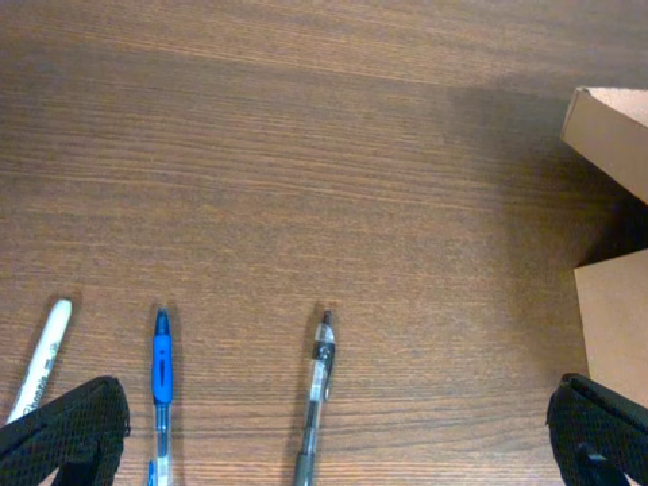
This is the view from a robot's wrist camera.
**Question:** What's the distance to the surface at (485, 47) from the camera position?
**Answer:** Somewhere near 36.5 centimetres.

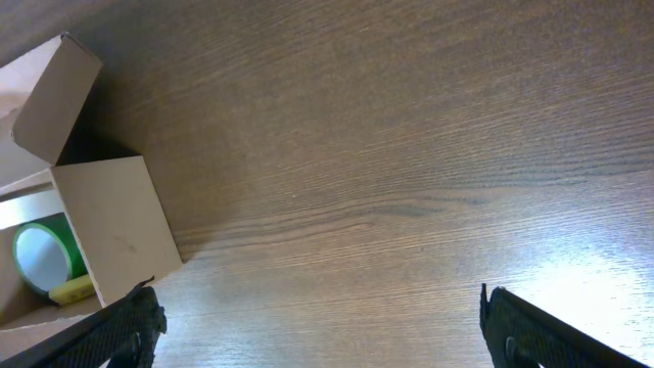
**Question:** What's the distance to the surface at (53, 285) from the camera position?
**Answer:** Somewhere near 37.2 centimetres.

